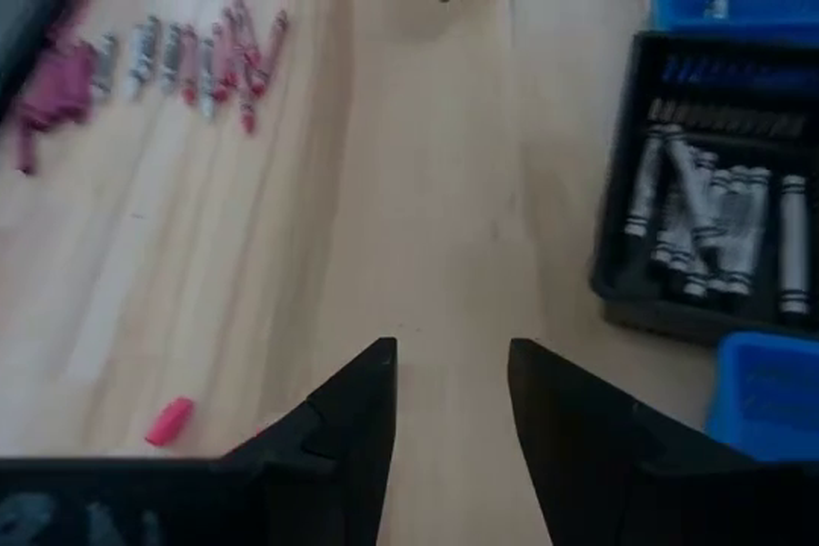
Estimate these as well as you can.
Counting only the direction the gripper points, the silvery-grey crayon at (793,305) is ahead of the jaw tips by 4.0 inches.
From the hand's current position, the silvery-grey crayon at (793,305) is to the right.
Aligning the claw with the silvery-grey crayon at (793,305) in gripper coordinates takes 6.2 inches right and 1.2 inches down.
